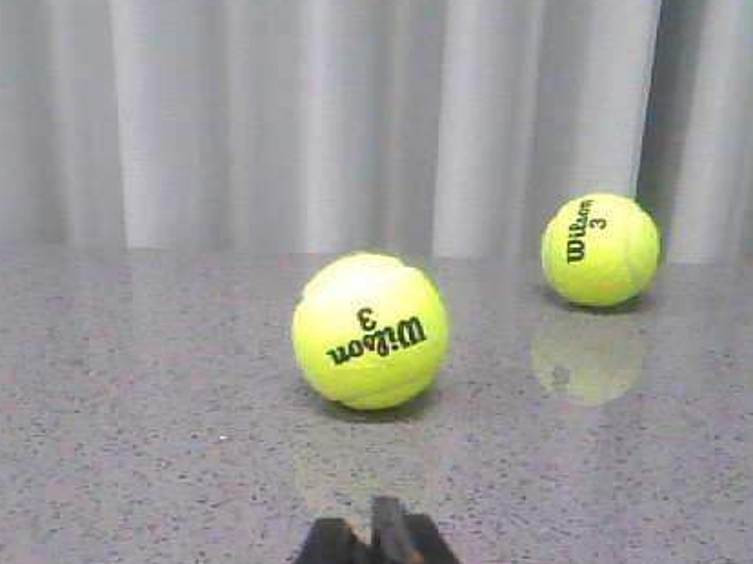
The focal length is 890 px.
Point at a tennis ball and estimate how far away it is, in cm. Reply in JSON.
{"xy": [371, 332], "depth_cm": 36.3}
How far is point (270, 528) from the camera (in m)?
0.30
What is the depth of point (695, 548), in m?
0.30
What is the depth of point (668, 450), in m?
0.36
